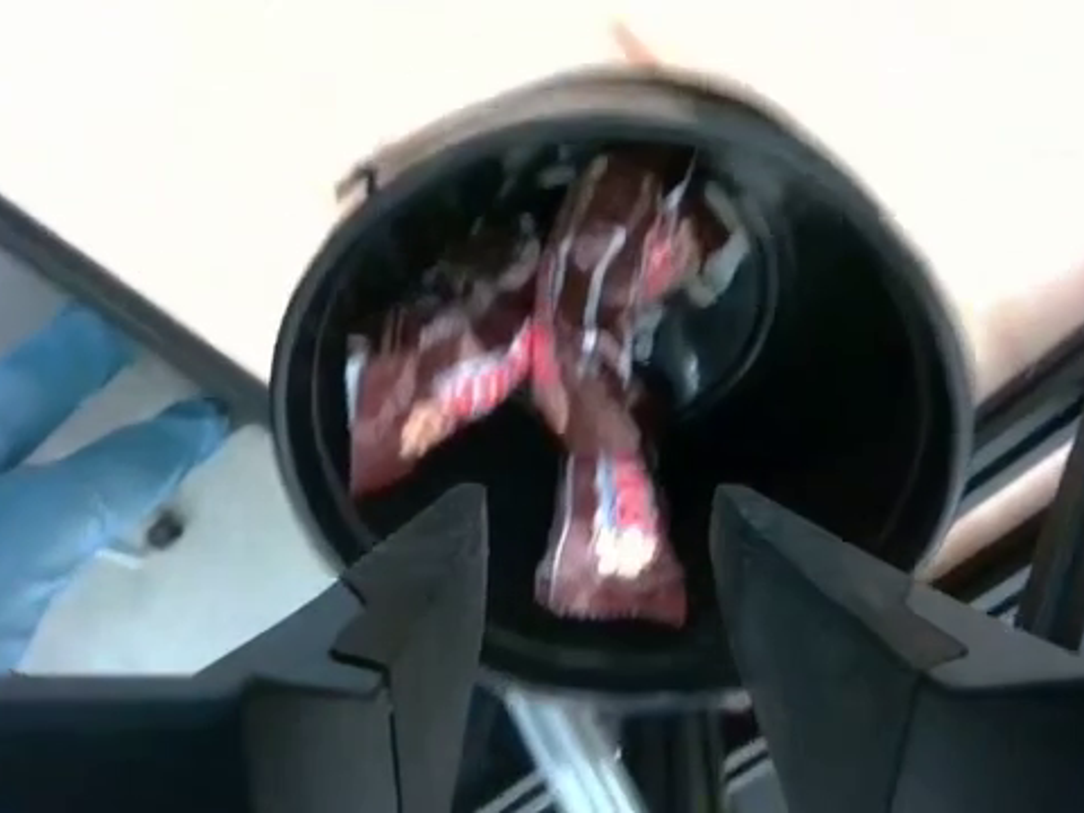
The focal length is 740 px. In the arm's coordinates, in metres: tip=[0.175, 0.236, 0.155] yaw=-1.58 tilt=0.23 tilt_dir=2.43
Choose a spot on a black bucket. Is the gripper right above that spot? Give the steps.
Black bucket: at (610, 373)
Going straight down, the gripper lands at: (649, 257)
Gap right in the image ~ -0.009 m
Gap up in the image ~ -0.028 m
Image right, in the arm's axes = (cos(yaw), sin(yaw)) = (cos(-1.58), sin(-1.58)) = (-0.009, -1.000)
Image up, in the arm's axes = (-sin(yaw), cos(yaw)) = (1.000, -0.009)
Move = gap right * image right + gap up * image up = -0.009 * (-0.009, -1.000) + (-0.028) * (1.000, -0.009) = (-0.028, 0.009) m
New position = tip + move = (0.175, 0.236) + (-0.028, 0.009) = (0.147, 0.245) m
Length of the move = sqrt((-0.028)**2 + 0.009**2) = 0.029 m
Lined up (within 0.02 m)? 0.029 >= 0.02, so no
